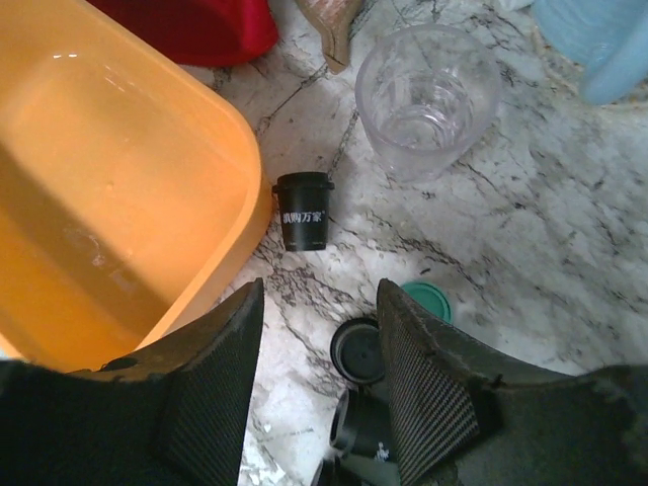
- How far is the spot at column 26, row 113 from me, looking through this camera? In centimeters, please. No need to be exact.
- Approx. 29 centimeters.
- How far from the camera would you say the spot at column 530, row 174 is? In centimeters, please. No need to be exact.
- Approx. 23 centimeters.
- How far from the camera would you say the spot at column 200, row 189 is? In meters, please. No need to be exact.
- Approx. 0.26 meters.
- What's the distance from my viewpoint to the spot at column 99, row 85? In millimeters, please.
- Approx. 283 millimeters.
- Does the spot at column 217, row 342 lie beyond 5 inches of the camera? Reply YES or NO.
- NO.
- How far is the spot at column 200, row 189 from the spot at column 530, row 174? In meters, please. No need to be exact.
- Approx. 0.20 meters.
